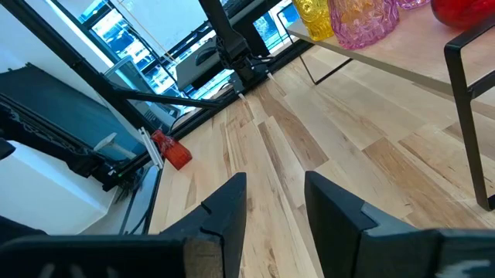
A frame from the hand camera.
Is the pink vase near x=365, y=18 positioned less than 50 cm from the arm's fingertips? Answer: Yes
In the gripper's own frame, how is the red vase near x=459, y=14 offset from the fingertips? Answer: Right 15.2 cm / up 7.9 cm / forward 12.3 cm
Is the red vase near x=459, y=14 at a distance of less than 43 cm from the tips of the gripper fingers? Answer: Yes
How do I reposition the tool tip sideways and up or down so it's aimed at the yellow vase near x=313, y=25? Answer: Right 7.4 cm / up 8.2 cm
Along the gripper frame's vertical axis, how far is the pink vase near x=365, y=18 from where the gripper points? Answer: Up 8.3 cm
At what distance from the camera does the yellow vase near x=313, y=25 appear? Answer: 35.3 cm
